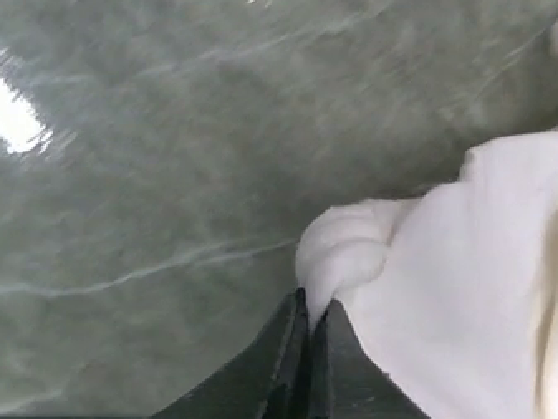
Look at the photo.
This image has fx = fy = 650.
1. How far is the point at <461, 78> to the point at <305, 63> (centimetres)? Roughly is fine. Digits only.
6
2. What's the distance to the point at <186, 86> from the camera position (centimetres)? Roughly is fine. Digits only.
21
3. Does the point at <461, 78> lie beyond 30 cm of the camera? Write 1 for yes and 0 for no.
0
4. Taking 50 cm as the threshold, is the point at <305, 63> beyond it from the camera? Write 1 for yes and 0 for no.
0
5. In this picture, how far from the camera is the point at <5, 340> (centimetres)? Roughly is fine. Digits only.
23
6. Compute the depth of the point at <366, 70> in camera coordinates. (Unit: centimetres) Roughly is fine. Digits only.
22
